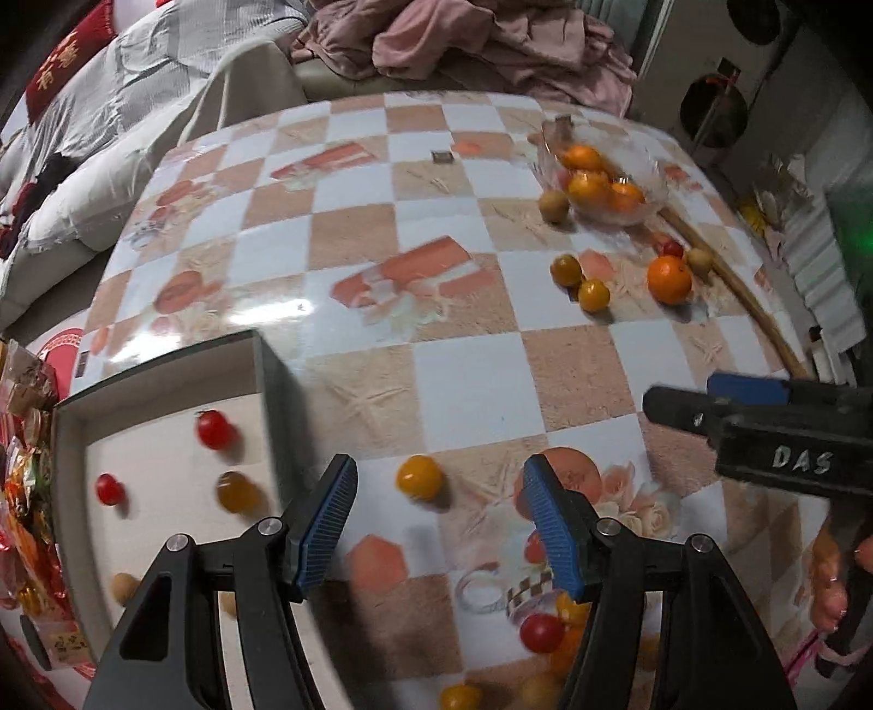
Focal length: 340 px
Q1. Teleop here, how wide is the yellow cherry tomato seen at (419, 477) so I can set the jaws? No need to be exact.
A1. 22 mm, roughly.

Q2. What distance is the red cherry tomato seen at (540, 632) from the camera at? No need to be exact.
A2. The depth is 122 mm.

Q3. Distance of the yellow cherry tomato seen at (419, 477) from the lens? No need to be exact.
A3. Approximately 150 mm.

